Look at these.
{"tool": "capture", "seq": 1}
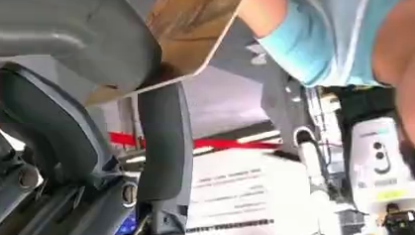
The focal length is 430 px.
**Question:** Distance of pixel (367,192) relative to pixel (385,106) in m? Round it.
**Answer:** roughly 0.3 metres

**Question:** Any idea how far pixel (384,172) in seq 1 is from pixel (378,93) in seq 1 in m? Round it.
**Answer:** roughly 0.3 metres

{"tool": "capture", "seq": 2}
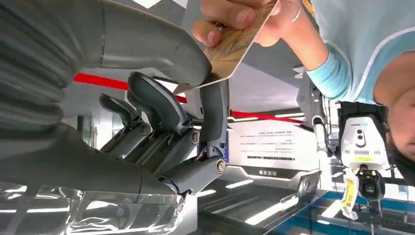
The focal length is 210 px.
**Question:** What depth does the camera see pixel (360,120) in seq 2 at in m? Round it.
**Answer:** roughly 1.5 metres

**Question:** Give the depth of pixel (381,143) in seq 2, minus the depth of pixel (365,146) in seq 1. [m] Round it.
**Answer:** -0.4 metres

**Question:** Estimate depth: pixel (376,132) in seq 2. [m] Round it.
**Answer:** roughly 1.4 metres

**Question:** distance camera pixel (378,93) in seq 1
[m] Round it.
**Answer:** roughly 1.8 metres

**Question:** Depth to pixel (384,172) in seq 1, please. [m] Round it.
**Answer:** roughly 1.7 metres

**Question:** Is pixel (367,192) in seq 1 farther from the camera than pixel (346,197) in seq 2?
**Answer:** yes

